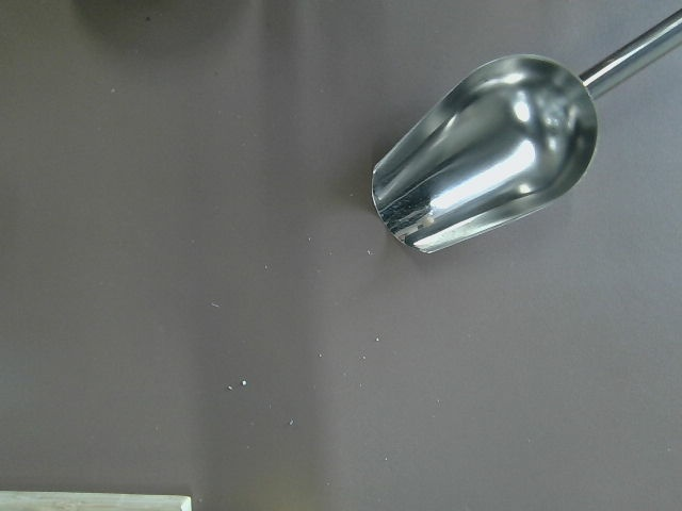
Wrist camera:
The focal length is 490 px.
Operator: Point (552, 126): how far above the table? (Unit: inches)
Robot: It's 1.2 in up.
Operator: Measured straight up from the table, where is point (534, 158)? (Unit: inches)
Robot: It's 1.1 in up.
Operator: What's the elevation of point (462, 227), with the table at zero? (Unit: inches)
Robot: Its height is 0.8 in.
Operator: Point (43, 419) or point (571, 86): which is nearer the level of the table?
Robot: Point (43, 419) is lower.
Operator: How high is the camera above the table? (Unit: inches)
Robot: The camera is at 13.9 in.
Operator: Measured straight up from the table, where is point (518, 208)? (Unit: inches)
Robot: Its height is 1.1 in.
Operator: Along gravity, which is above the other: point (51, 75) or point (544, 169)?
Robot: It's point (544, 169).
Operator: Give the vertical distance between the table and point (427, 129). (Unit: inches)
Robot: Its height is 1.1 in.
